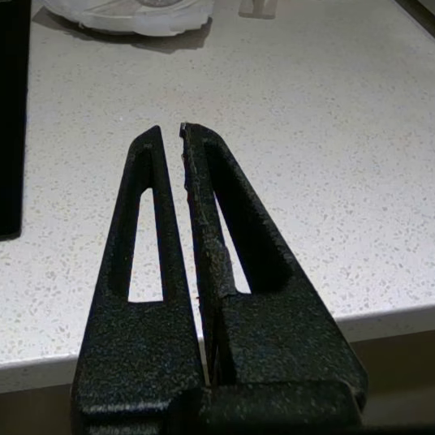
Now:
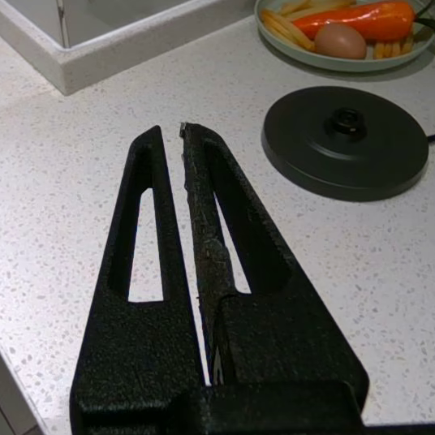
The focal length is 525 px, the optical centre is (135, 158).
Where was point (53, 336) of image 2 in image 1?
out of view
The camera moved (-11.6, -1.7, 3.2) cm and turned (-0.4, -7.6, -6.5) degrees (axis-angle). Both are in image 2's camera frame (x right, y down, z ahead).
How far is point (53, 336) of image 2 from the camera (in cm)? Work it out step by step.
Same point in image 1: out of view, so can't triangulate
Depth ≈ 34.9 cm
